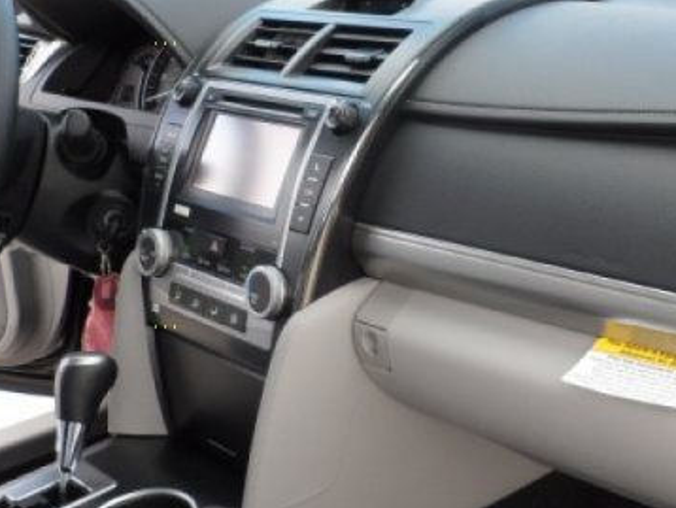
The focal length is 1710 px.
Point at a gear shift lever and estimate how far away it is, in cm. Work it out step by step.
Pixel: (78, 405)
Edges: (61, 495), (91, 354)
Size in pixels = sqrt((91 - 61)^2 + (495 - 354)^2) = 144 px
True size: about 10.7 cm
Distance from the camera = focal length * true size / size in pixels = 1710 * 10.7 / 144 = 127.1 cm
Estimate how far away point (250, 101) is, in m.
1.290
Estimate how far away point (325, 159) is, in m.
1.213
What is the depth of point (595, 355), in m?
1.102
